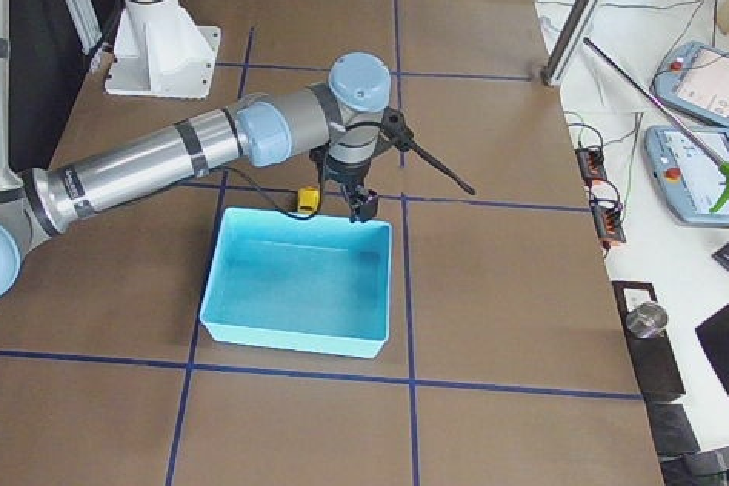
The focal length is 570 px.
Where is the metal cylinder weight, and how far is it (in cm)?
(649, 319), 109.2 cm
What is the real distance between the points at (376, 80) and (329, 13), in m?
1.023
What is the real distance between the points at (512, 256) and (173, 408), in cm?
72.1
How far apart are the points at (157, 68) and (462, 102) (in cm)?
75.5
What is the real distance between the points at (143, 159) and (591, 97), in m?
1.314
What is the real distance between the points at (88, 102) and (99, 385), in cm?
71.8
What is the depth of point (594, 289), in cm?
111.3
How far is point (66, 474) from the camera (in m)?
0.921
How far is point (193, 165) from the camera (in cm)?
78.5
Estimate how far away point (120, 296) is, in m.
1.102
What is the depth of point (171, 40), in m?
1.377
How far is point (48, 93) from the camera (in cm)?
146.2
